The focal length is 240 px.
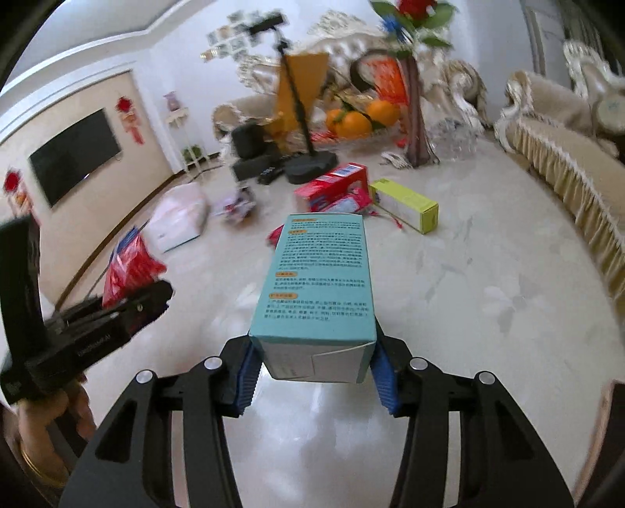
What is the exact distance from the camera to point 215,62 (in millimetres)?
2075

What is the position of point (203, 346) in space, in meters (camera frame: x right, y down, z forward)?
(-0.110, 0.086, 0.204)

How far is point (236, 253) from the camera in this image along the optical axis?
0.305 m

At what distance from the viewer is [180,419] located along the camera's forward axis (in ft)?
0.481

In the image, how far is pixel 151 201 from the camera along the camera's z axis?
2.663 metres

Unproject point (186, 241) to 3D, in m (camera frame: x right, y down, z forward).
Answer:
(-0.224, -0.027, 0.372)

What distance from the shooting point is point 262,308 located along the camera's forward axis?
0.094 meters

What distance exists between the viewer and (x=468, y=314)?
0.535 feet

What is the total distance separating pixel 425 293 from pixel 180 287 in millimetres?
291

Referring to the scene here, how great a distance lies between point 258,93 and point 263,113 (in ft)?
1.405

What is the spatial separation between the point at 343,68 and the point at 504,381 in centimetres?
188.1

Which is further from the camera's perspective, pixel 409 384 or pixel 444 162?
pixel 444 162

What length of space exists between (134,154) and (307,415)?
11.748 ft

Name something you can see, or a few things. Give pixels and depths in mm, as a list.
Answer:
- red packet (130, 268): 139 mm
- yellow-green box (406, 205): 247 mm
- teal cardboard box (318, 281): 101 mm
- red carton (335, 183): 285 mm

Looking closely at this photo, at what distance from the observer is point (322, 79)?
625 mm

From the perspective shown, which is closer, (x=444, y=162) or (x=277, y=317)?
(x=277, y=317)

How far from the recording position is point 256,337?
8.5 cm

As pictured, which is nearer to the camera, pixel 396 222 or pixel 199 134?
pixel 396 222
